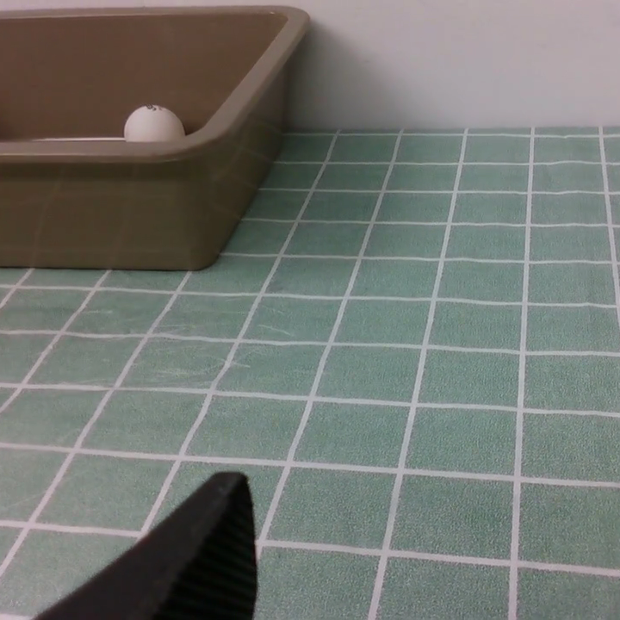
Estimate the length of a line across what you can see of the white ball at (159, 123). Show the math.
Physical span ~ 3.6 cm
Edges: (126, 123), (181, 123)
Apparent span = 181 - 126 = 55 px
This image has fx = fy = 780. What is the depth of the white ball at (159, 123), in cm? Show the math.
Distance from the camera = focal length * physical span / apparent span = 780 * 3.6 / 55 = 51.1 cm
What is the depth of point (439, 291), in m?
0.423
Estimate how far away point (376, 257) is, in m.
0.454
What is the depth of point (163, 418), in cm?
35.8
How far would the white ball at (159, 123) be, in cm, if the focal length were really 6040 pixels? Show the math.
Distance from the camera = focal length * physical span / apparent span = 6040 * 3.6 / 55 = 395.3 cm
